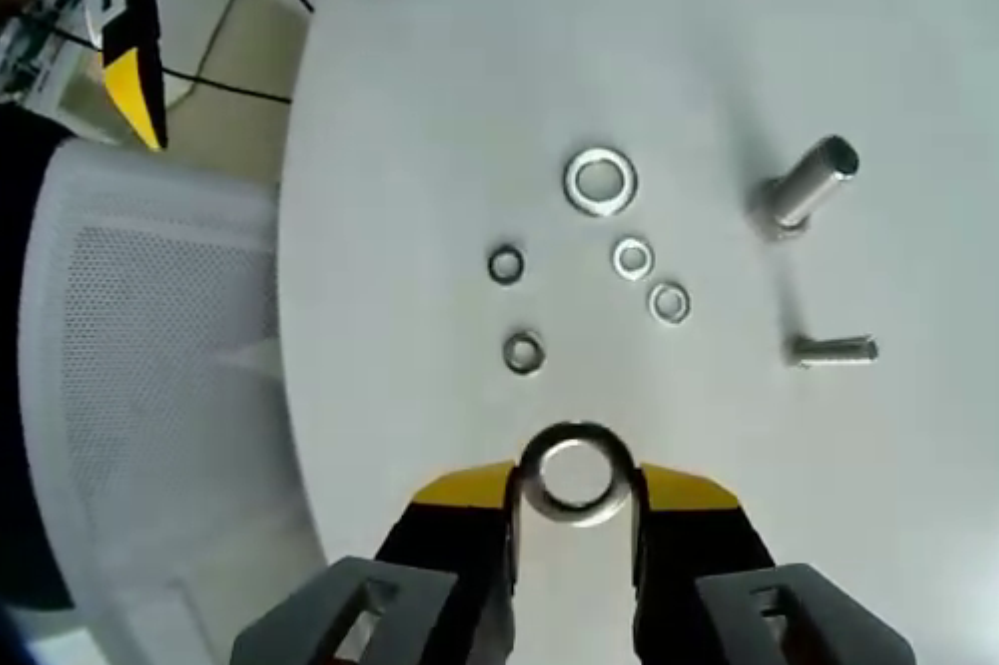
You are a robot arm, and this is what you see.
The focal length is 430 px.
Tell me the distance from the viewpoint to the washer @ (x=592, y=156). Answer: In camera coordinates, the washer @ (x=592, y=156) has a depth of 0.200 m.
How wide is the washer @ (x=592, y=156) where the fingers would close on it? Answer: To grasp the washer @ (x=592, y=156), the gripper must open about 0.034 m.
